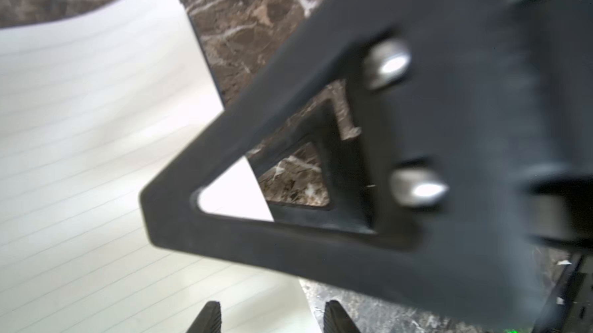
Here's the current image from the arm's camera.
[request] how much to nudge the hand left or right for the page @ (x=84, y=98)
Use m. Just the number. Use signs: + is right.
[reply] -0.102
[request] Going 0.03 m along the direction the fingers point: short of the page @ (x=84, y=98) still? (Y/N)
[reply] Y
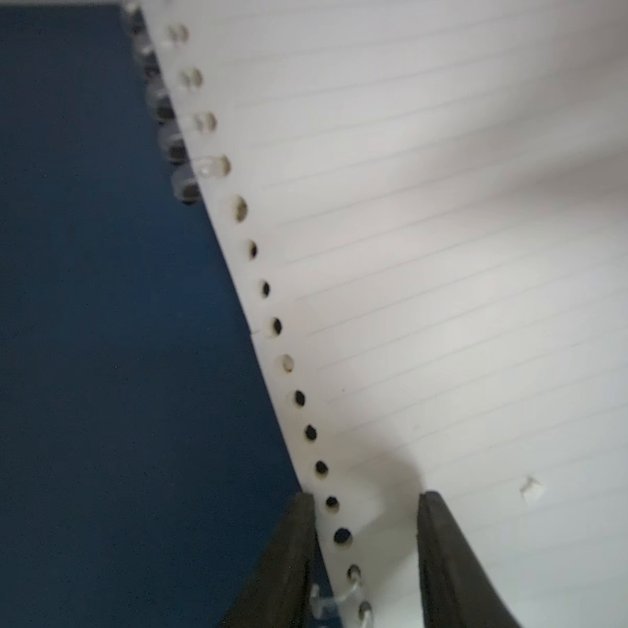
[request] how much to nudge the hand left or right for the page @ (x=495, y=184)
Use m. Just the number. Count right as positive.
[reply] 0.036
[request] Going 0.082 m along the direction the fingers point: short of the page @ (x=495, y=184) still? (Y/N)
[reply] N
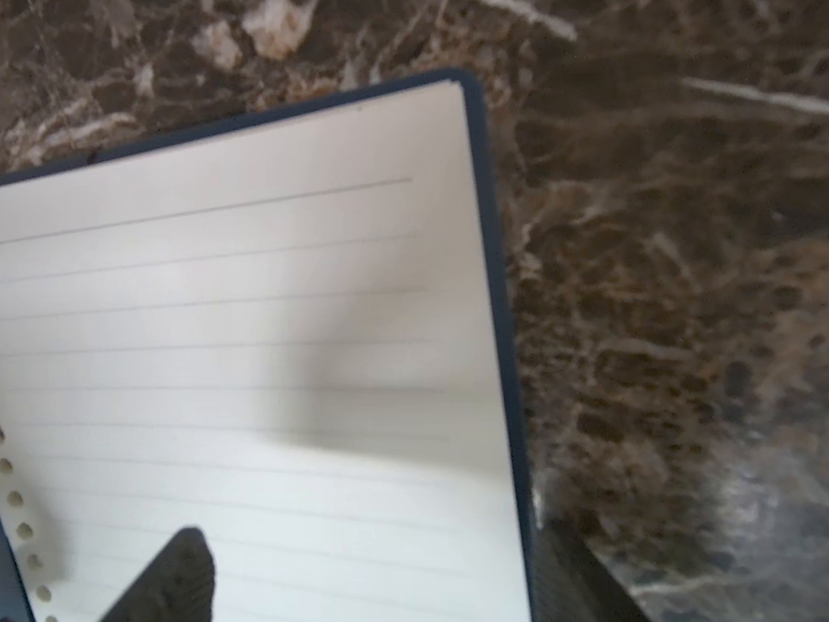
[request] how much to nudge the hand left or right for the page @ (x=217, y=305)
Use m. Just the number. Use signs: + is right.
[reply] -0.033
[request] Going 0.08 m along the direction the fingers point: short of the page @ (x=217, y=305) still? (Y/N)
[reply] N
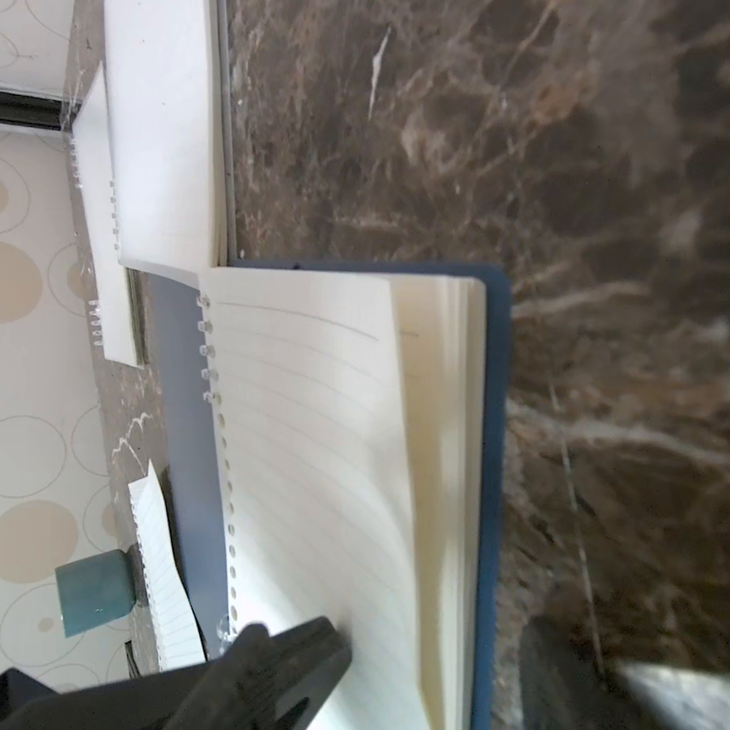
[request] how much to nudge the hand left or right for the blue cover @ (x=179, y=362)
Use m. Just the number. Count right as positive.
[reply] -0.132
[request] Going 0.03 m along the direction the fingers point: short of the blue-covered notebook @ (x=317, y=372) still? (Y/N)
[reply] Y
